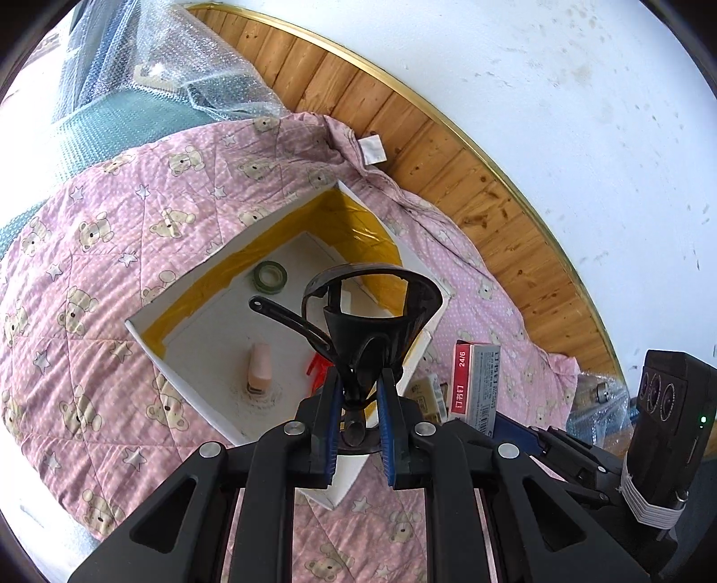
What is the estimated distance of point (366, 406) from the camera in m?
0.117

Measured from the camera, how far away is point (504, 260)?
589 millimetres

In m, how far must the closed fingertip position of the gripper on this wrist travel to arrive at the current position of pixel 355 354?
0.024

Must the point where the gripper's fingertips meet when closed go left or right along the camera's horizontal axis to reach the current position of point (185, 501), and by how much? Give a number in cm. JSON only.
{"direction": "left", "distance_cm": 4.5}

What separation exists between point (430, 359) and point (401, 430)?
40.7 centimetres

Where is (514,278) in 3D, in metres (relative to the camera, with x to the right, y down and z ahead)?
(0.389, -0.064, 0.607)

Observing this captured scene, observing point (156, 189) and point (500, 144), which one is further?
point (500, 144)

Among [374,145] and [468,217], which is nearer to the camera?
[374,145]

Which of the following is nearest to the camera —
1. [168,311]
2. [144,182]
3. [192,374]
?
[168,311]

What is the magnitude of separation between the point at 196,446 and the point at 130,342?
0.462ft

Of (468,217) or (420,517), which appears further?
(468,217)

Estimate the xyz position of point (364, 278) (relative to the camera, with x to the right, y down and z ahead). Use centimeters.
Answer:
(0.9, -4.1, 43.6)

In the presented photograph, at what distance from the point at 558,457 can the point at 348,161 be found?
0.620 m

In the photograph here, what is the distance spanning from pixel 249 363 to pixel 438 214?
19.38 inches

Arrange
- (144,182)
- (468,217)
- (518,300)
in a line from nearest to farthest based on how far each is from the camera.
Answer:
(144,182) → (468,217) → (518,300)

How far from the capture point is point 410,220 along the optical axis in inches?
22.75

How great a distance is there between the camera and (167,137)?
0.331m

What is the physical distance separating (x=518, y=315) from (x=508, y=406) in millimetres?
240

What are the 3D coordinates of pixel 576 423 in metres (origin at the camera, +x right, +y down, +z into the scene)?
(0.783, 0.430, 0.687)

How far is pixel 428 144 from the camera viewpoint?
19.20 inches

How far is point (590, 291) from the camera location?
51.6 centimetres

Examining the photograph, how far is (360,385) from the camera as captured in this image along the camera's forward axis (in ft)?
0.383

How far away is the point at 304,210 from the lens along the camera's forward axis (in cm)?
34.2

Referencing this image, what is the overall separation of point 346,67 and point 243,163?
1.022 ft

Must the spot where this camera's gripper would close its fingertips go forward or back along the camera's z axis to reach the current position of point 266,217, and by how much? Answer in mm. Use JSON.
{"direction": "forward", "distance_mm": 133}

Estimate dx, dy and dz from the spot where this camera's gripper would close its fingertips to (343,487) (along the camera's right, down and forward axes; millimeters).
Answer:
(-12, 119, 63)

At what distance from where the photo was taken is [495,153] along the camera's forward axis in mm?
443
